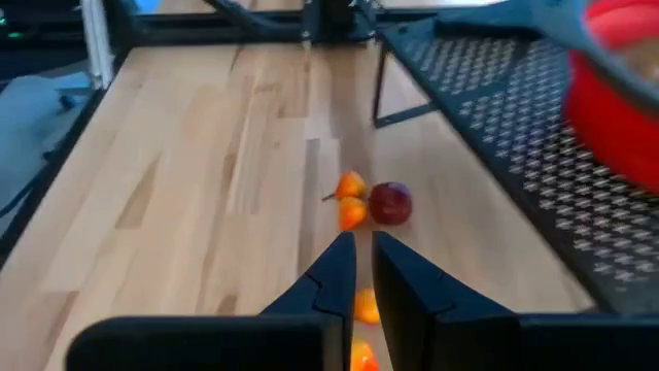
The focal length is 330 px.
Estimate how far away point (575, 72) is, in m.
0.232
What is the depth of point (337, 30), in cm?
54.8
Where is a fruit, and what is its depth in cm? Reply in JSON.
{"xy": [389, 201], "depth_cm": 34.3}
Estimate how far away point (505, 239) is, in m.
0.357
